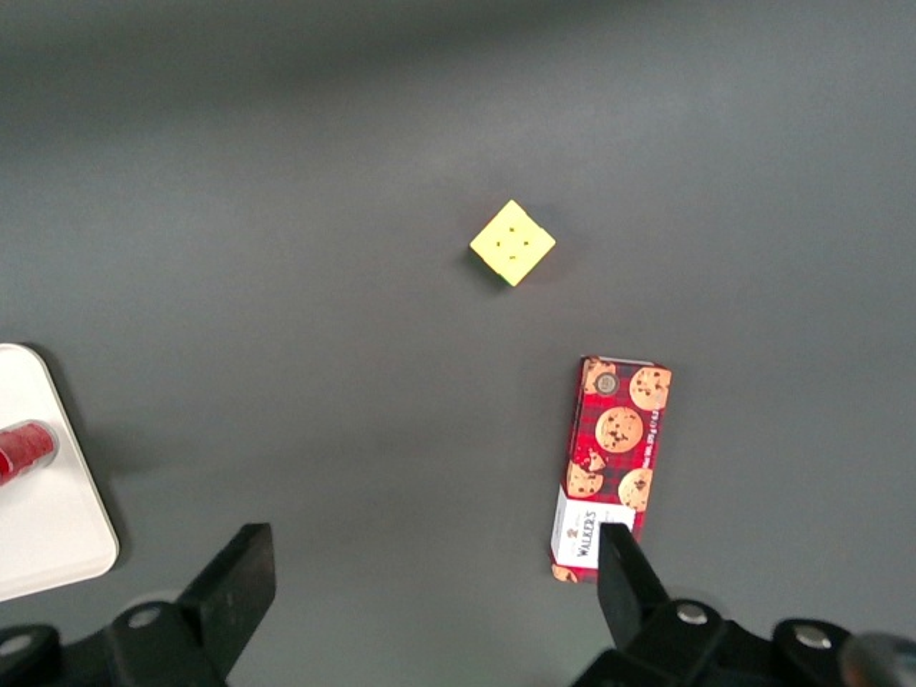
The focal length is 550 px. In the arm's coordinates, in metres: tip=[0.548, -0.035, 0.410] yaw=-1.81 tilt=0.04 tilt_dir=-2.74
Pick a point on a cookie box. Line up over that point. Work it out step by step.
Cookie box: at (621, 394)
Spot straight below the gripper: (446, 329)
Gap right in the picture ≈ 0.172 m
Gap up in the picture ≈ -0.062 m
Picture right, in the arm's axes = (cos(yaw), sin(yaw)) = (cos(-1.81), sin(-1.81)) = (-0.237, -0.972)
Picture up, in the arm's axes = (-sin(yaw), cos(yaw)) = (0.972, -0.237)
Move = gap right × picture right + gap up × picture up = 0.172 × (-0.237, -0.972) + (-0.062) × (0.972, -0.237) = (-0.101, -0.152) m
Goal = tip + move = (0.548, -0.035) + (-0.101, -0.152) = (0.447, -0.187) m
Length of the move = √((-0.101)² + (-0.152)²) = 0.182 m
Already lined up (within 0.02 m)? 0.182 ≥ 0.02, so no
